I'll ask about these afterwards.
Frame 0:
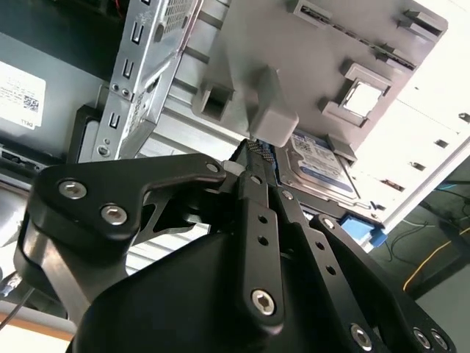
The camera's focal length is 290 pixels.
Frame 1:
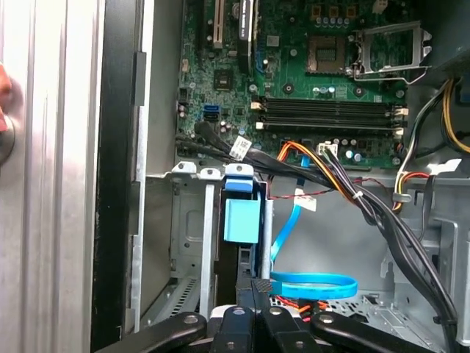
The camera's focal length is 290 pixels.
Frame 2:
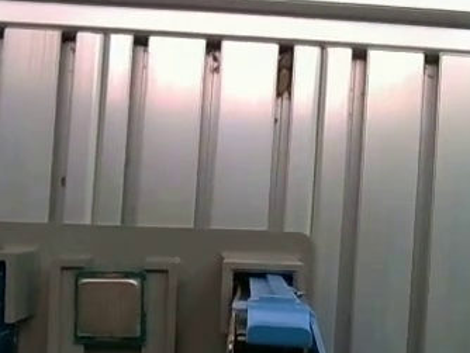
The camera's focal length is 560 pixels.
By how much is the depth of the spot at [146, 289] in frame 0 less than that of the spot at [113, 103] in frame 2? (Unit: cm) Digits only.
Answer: 25
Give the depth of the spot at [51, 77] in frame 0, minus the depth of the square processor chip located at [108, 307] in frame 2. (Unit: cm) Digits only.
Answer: -8
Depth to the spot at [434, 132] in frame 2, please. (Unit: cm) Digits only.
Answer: 31
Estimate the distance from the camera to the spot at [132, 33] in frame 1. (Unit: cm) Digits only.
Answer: 16
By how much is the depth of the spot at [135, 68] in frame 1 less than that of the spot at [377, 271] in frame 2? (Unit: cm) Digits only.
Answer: 13
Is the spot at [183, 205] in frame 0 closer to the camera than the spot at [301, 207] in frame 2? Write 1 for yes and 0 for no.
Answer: 1
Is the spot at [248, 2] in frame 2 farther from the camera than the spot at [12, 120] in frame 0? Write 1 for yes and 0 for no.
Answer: 1
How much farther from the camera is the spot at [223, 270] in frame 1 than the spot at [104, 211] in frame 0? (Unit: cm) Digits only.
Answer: 11
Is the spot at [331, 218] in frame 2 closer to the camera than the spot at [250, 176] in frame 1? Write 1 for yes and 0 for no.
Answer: 0
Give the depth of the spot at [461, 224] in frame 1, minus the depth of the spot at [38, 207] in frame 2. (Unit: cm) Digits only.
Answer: -9
